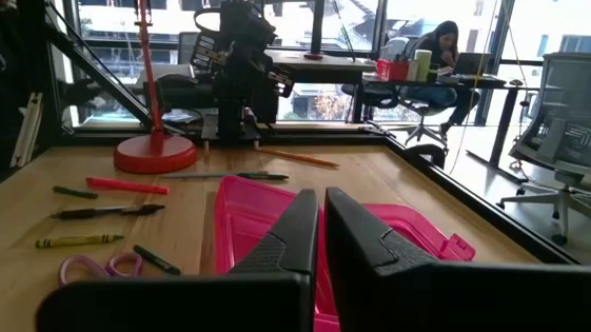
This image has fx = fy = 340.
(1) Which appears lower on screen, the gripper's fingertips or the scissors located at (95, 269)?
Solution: the scissors located at (95, 269)
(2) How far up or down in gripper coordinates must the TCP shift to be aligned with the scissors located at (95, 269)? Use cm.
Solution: 18.9 centimeters down
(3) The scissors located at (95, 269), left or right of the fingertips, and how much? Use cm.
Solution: 20.8 centimeters left
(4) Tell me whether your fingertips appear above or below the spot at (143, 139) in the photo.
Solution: below
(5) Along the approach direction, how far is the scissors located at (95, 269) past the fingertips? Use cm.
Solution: 18.8 centimeters
